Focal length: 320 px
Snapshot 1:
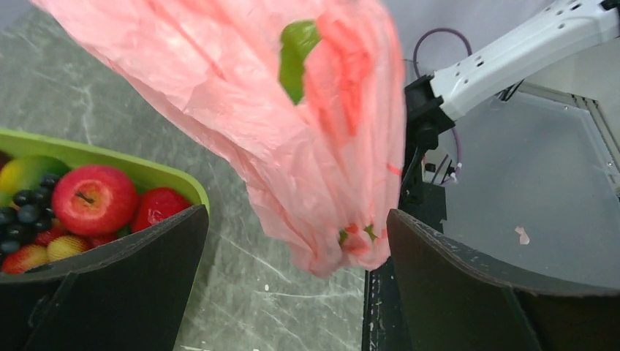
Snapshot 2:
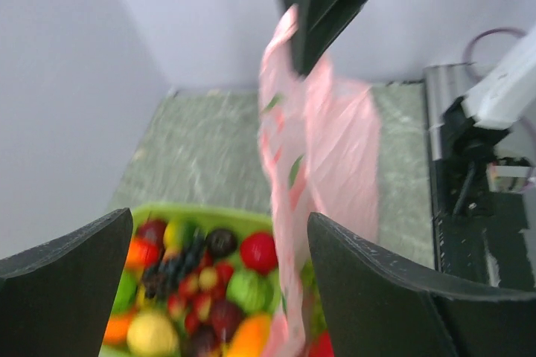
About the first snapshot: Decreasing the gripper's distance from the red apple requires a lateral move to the left.
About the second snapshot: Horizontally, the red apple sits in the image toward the left.
